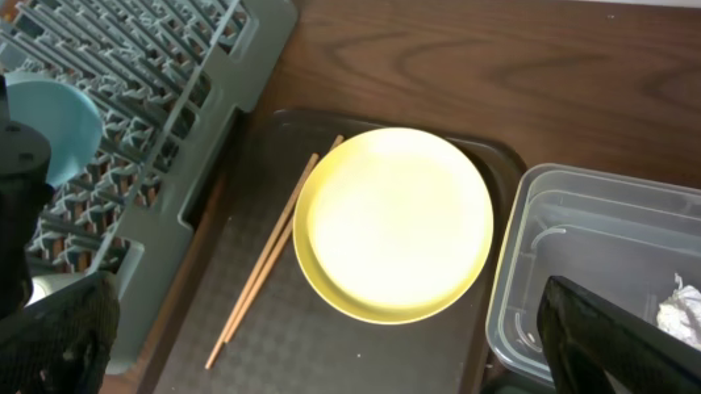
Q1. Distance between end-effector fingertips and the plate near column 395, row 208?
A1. 32.7 centimeters

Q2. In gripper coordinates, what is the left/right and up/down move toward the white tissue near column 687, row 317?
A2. right: 25.2 centimeters; down: 15.2 centimeters

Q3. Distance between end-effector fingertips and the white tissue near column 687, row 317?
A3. 33.0 centimeters

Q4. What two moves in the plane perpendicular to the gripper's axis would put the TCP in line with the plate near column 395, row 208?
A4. right: 6.8 centimeters; down: 14.7 centimeters

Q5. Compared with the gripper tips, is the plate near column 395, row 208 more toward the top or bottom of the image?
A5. top

